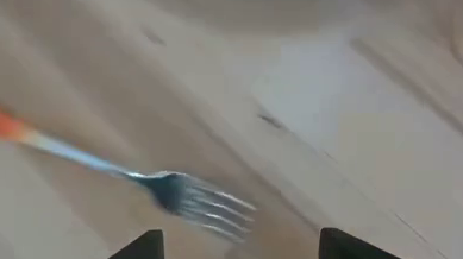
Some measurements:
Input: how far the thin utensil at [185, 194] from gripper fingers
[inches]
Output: 3.7
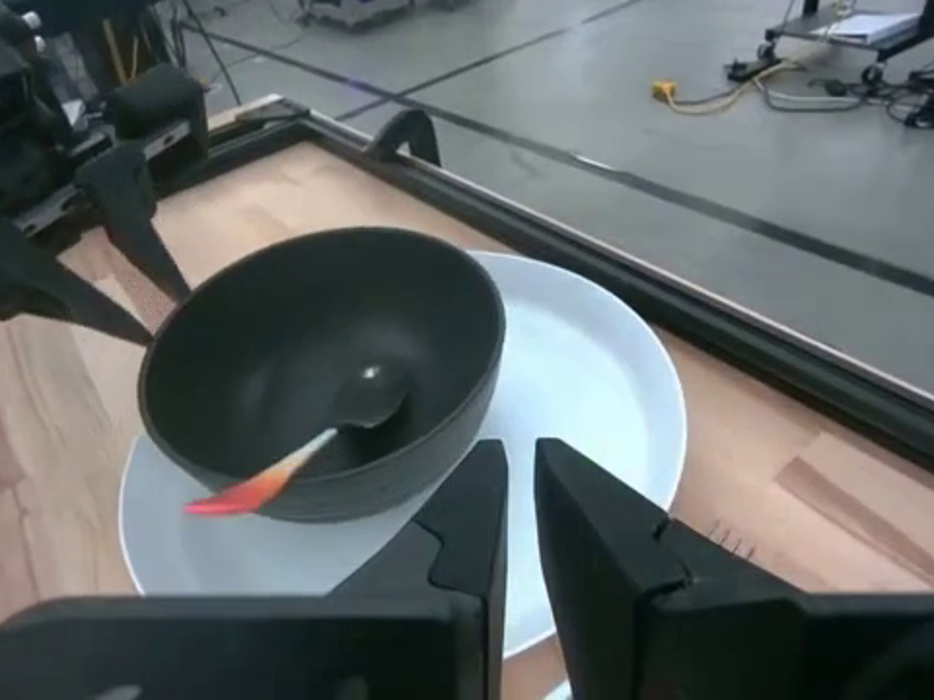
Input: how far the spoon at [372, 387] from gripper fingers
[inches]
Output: 8.4
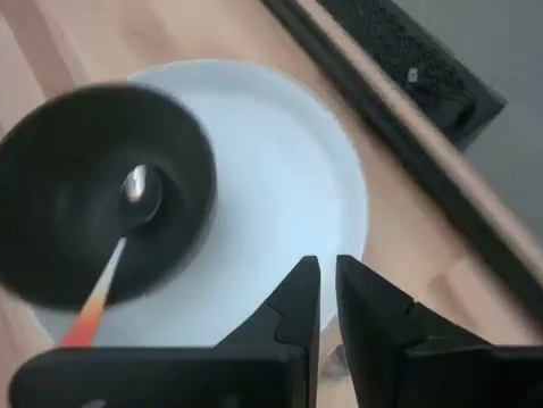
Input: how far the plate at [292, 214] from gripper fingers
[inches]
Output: 7.4
